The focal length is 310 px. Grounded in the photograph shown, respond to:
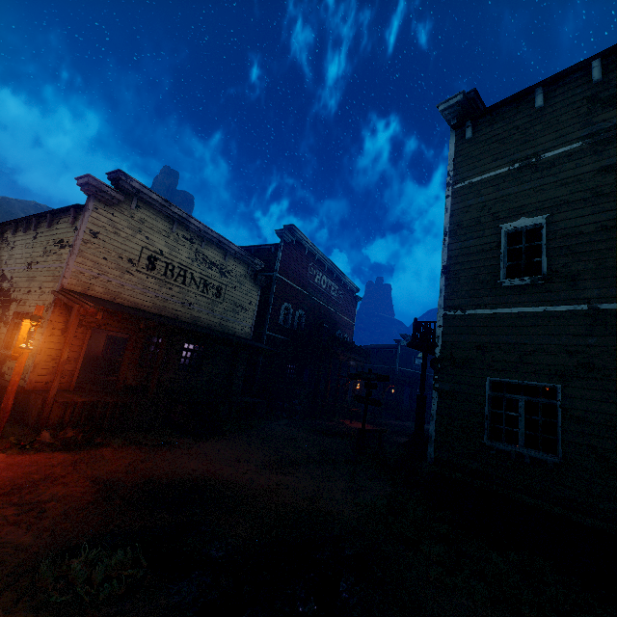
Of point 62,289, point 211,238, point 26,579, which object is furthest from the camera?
point 211,238

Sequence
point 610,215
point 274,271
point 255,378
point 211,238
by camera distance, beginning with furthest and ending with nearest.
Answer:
point 274,271 > point 255,378 > point 211,238 > point 610,215

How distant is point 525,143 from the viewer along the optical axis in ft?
27.1

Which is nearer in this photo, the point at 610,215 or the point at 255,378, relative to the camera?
the point at 610,215

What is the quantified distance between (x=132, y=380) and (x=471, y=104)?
1574 centimetres

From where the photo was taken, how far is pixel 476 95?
416 inches

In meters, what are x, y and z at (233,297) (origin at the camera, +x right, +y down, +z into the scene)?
(-4.17, -0.62, 17.23)

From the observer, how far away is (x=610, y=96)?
7.11 metres

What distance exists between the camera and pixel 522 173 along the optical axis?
8.12m

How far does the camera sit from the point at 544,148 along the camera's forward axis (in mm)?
7863

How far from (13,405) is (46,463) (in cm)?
461

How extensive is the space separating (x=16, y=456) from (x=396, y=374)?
31865 mm

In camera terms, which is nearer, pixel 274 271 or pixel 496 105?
pixel 496 105

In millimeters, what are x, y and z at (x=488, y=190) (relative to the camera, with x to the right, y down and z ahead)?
(5054, -3320, 8672)

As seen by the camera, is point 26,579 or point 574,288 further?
point 574,288

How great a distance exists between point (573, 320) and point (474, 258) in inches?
106

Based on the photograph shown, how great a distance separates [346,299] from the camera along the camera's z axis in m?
32.2

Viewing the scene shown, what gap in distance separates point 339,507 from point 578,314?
21.7ft

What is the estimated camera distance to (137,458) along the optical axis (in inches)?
313

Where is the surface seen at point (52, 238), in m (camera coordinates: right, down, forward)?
(-9.39, -2.56, 11.31)

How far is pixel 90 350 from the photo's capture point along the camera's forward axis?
59.7ft

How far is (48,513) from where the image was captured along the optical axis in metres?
4.89

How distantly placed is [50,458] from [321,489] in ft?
21.0
